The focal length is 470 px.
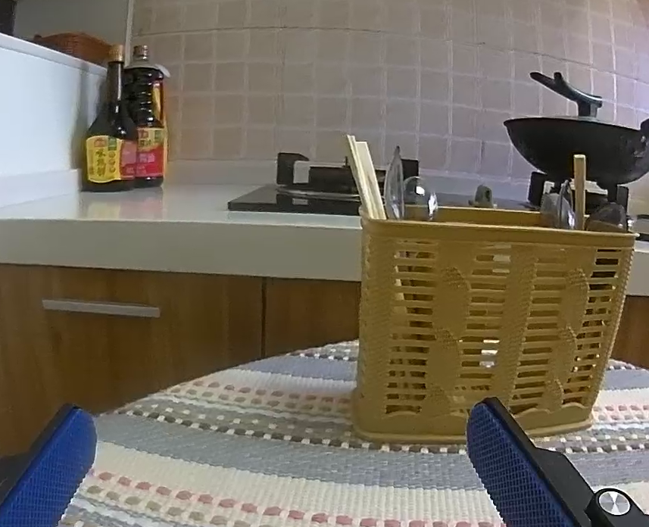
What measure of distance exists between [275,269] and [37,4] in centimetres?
102.8

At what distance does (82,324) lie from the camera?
0.459m

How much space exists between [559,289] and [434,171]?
78.1cm

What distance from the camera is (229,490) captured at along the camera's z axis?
0.240 m

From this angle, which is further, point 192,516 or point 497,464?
point 192,516

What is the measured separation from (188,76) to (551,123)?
75.1 centimetres

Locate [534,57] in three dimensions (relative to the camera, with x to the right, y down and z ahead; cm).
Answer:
(50.3, -48.5, 94.7)

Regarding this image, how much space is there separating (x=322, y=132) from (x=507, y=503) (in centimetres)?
96.4

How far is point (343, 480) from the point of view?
0.254 meters

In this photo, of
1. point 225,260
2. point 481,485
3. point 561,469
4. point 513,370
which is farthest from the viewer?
point 225,260

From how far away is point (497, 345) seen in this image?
0.895 ft

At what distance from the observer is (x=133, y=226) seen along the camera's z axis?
16.69 inches

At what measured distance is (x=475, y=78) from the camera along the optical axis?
0.961 meters

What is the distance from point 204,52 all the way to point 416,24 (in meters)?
0.479

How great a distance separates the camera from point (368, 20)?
933 mm

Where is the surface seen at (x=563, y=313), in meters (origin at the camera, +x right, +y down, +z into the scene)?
(0.153, 0.030, 0.269)

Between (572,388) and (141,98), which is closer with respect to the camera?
(572,388)

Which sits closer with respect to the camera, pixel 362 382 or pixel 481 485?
pixel 481 485

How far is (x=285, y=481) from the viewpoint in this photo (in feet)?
0.825

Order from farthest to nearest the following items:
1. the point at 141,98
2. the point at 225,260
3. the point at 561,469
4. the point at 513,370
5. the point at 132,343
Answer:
the point at 141,98 > the point at 132,343 > the point at 225,260 > the point at 513,370 > the point at 561,469

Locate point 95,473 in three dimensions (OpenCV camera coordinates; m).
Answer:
(-0.137, 0.128, 0.238)

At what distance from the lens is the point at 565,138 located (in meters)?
0.653

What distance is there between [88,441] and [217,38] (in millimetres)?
1019
